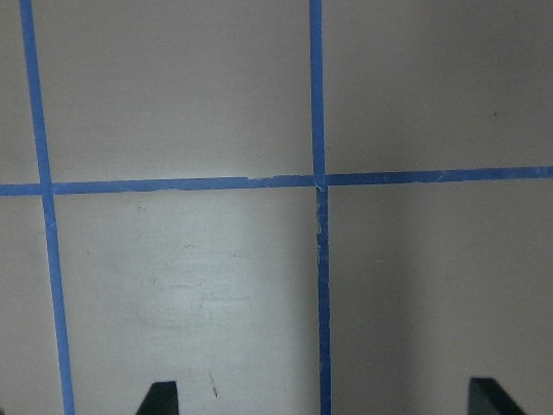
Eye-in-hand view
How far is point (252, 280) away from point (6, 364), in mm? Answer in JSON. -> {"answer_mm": 246}
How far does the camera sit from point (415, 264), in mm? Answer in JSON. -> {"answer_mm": 421}
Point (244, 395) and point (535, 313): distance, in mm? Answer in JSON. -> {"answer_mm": 277}
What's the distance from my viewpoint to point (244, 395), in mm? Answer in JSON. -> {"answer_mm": 443}
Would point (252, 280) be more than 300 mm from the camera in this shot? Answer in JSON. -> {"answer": true}
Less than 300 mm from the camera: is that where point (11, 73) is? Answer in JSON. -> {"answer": false}
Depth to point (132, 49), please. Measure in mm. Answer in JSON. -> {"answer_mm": 403}
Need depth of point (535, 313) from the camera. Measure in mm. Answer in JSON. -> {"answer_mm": 423}
